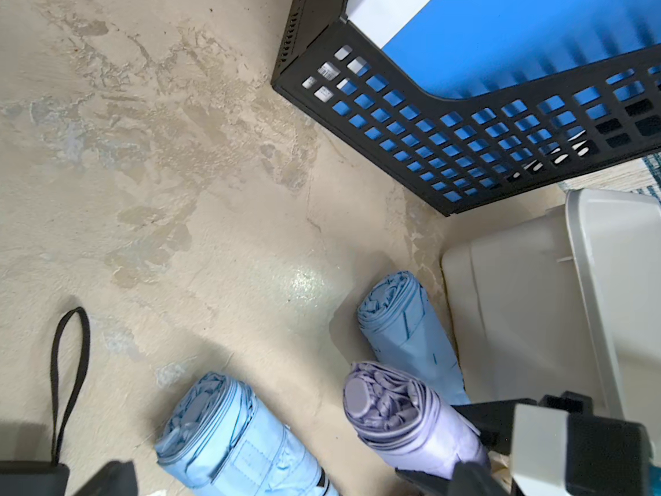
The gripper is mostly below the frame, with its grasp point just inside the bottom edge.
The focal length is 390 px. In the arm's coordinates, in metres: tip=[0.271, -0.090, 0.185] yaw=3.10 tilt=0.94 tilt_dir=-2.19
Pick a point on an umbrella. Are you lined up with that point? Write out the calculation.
Umbrella: pixel (408, 421)
Where the gripper would land if it went straight down: (120, 421)
Error right in the image ≈ 0.124 m
Error up in the image ≈ 0.000 m
Image right, in the arm's axes = (cos(yaw), sin(yaw)) = (cos(3.10), sin(3.10)) = (-0.999, 0.042)
Image up, in the arm's axes = (-sin(yaw), cos(yaw)) = (-0.042, -0.999)
Move = error right × image right + error up × image up = 0.124 × (-0.999, 0.042) + 0.000 × (-0.042, -0.999) = (-0.124, 0.005) m
New position = tip + move = (0.271, -0.090) + (-0.124, 0.005) = (0.147, -0.085) m
Distance to move = √((-0.124)² + 0.005²) = 0.124 m
Lined up (within 0.02 m)? 0.124 ≥ 0.02, so no
